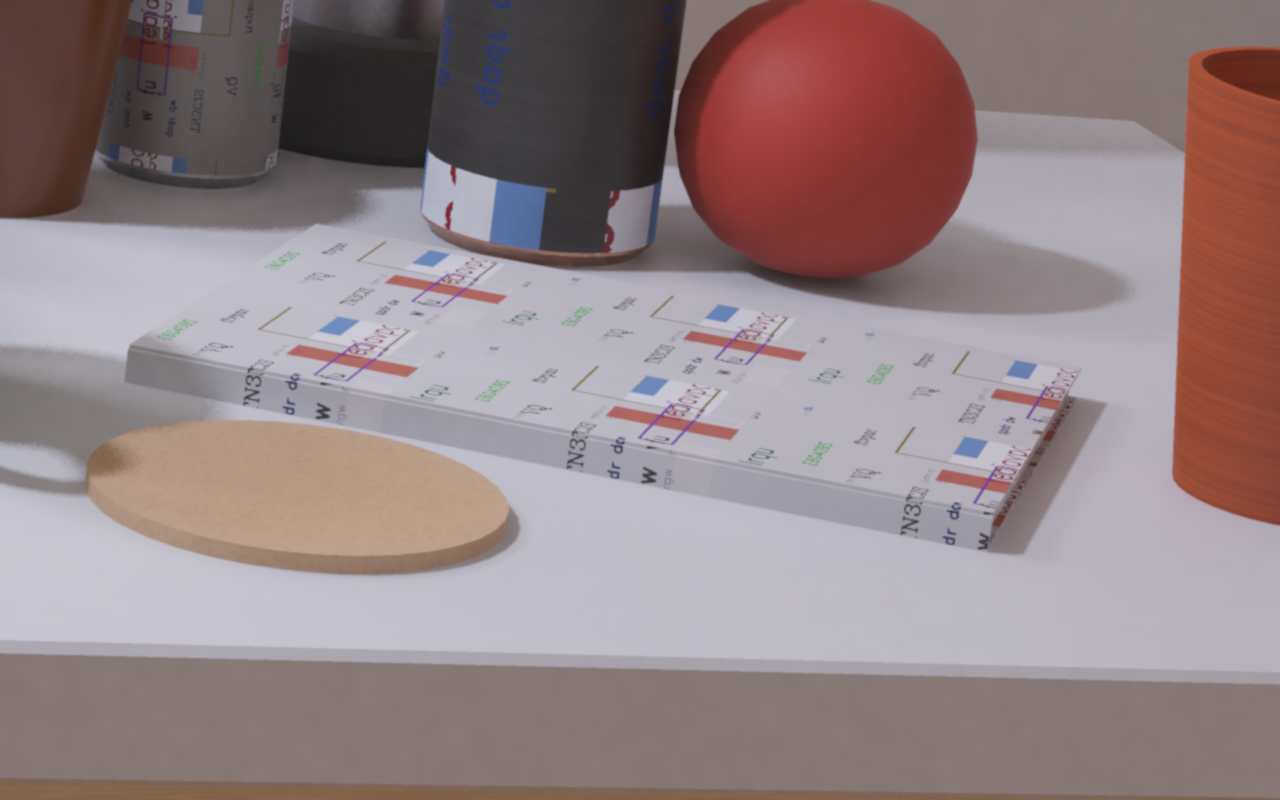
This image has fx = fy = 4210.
Let me know the depth of the spot at (120,110). (in centimeters) No need to be exact.
=> 118 centimetres
How far away from the viewer does the book at (622,382) sit? (in centimeters) No need to be exact.
=> 101 centimetres
What distance separates the coaster at (296,496) from the camera? (in centimeters) No need to be exact.
=> 91 centimetres
From where this photo was taken, how far away is the spot at (68,46)? (in centimeters) No need to be exact.
=> 111 centimetres
In the actual world, the coaster at (296,496) is how far from the book at (622,382)? (in centimeters) No need to be exact.
=> 13 centimetres
I'd like the distance from the camera to the spot at (200,454). (in centimeters) No need to be exact.
=> 93 centimetres
